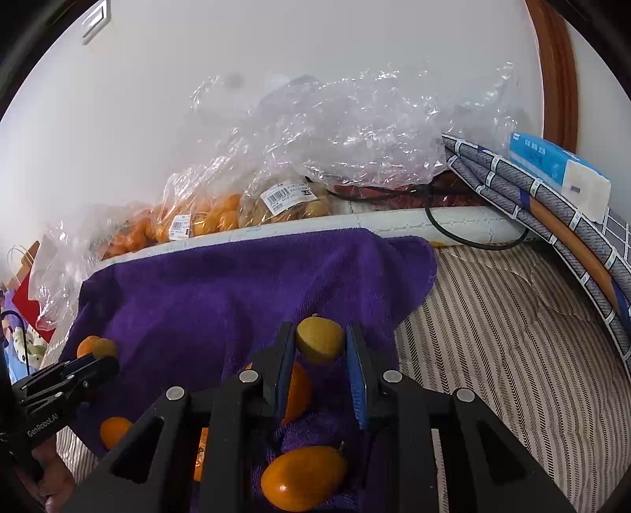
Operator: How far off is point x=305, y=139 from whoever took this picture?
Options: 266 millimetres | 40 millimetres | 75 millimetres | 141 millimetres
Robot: 266 millimetres
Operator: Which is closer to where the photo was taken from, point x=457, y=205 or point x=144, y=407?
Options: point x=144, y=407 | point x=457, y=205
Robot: point x=144, y=407
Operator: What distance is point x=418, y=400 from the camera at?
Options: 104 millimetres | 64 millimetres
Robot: 64 millimetres
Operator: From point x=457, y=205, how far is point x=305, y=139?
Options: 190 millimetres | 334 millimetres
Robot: 190 millimetres
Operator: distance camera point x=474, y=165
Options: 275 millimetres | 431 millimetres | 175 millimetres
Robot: 175 millimetres
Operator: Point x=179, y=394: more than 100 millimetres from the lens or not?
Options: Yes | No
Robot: No
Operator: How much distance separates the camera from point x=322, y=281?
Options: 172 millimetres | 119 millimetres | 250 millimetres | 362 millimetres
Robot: 172 millimetres
